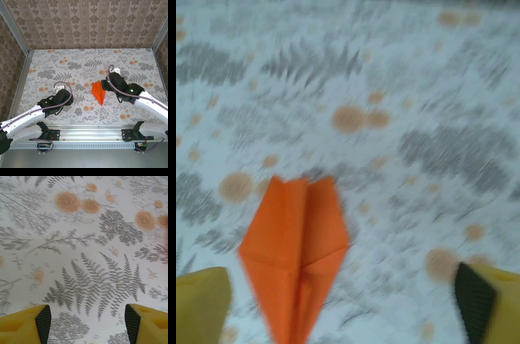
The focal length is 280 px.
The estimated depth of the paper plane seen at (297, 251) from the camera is 28.1 centimetres.
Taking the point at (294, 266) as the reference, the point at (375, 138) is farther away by 9.6 centimetres.
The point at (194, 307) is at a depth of 7.1 centimetres.
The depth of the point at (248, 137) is 37.7 centimetres.
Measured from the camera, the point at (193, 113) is 39.4 centimetres away.
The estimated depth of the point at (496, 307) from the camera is 7.3 centimetres.
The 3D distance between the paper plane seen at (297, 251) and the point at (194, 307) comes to 21.5 centimetres.
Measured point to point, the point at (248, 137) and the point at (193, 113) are 9.7 centimetres apart.
